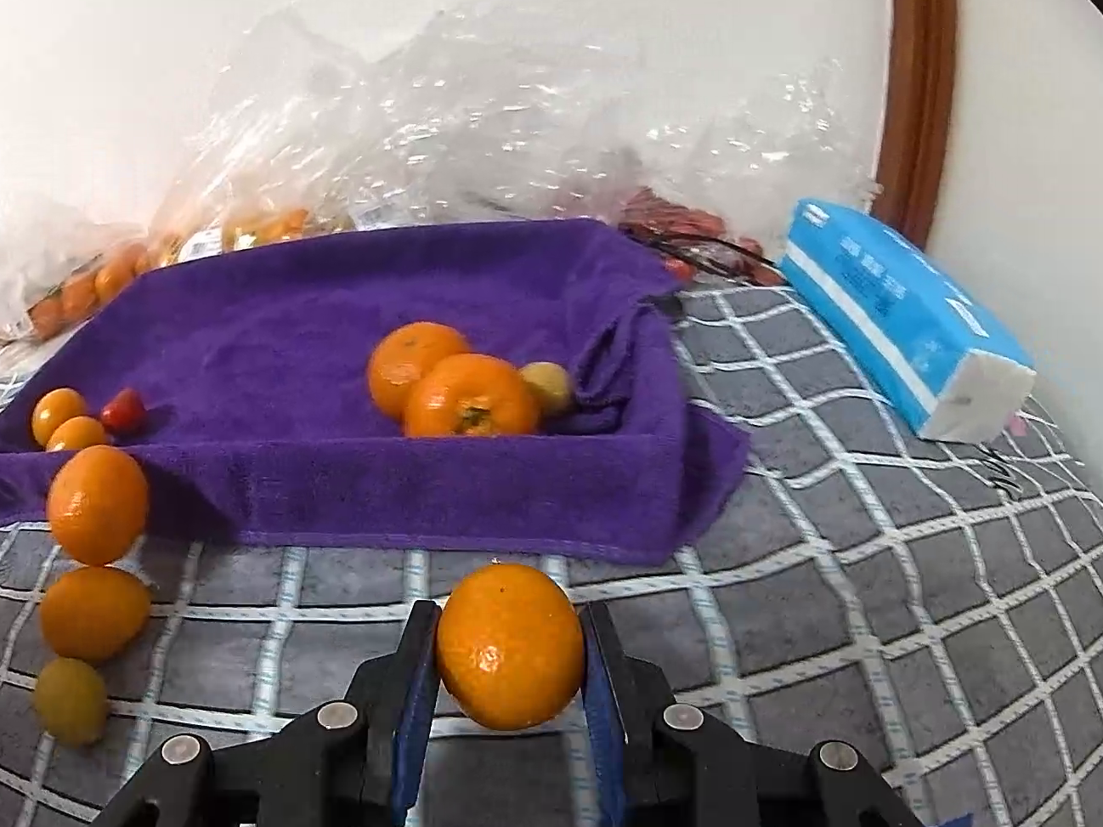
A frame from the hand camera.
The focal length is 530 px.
If this photo were rotated 90 degrees counterclockwise, would the red tomato at pixel (123, 410) be below or above the blue tissue pack? below
After trading the spots of the blue tissue pack and the orange at pixel (510, 646), which way would the orange at pixel (510, 646) have moved in the picture, left or right? right
If the gripper always grabs whichever remaining object is closest to the camera, would it grab the blue tissue pack later than the orange at pixel (510, 646)? yes
Starting above the red tomato at pixel (123, 410), does the gripper need to move right in the image to reach the orange at pixel (510, 646)? yes
If the two were slid sideways, each keeping its distance from the camera, until they overlapped in the picture, which of the red tomato at pixel (123, 410) or the orange at pixel (510, 646) would be on top? the orange
